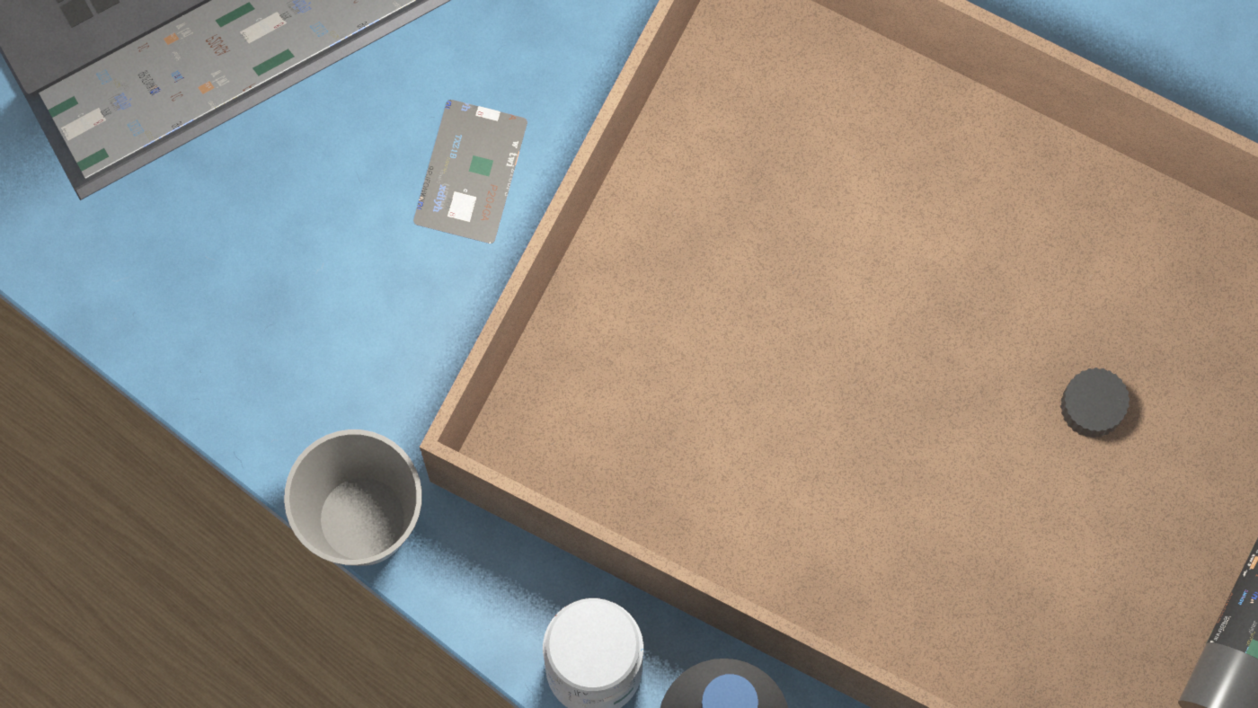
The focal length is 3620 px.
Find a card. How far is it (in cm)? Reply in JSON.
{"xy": [470, 172], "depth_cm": 232.3}
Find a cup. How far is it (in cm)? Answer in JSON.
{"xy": [353, 497], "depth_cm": 227.6}
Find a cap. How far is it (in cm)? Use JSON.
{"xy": [1094, 402], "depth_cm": 226.8}
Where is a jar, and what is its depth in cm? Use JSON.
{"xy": [593, 655], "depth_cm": 214.2}
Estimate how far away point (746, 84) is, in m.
2.334
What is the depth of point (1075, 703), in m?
2.251
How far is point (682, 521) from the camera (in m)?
2.274
